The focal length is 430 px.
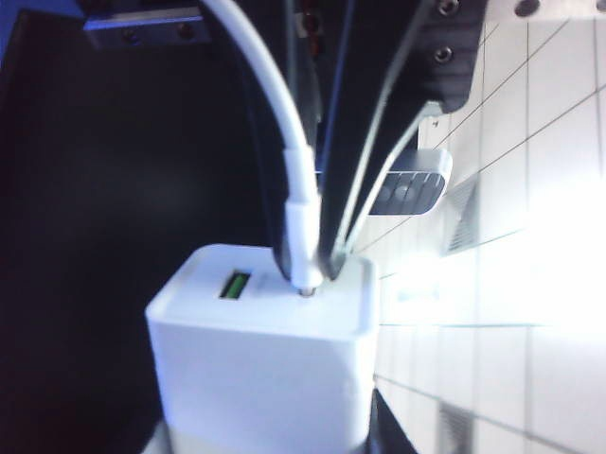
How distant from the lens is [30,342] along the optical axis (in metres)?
0.391

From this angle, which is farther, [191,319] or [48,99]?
[48,99]

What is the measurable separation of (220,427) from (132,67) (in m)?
0.484

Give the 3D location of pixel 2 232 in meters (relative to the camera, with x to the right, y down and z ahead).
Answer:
(-0.293, 0.006, 0.413)

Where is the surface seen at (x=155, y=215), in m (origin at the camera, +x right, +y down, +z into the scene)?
(-0.151, -0.010, 0.425)

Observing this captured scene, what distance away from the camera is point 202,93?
47.5 centimetres

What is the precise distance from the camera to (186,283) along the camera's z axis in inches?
3.44

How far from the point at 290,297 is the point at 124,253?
37.6cm

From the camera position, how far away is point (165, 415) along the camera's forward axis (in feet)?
0.288

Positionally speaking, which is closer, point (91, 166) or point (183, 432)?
point (183, 432)

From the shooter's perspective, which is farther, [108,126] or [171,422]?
[108,126]

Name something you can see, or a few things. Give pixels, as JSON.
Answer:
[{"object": "Type-C charging cable", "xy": [256, 58]}]

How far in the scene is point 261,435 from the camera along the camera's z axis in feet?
0.284

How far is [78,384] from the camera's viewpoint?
1.264 feet

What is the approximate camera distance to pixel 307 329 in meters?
0.076

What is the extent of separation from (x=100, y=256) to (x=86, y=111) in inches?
6.39

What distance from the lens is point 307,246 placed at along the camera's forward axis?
86 mm

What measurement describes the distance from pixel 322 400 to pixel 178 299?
0.033 metres
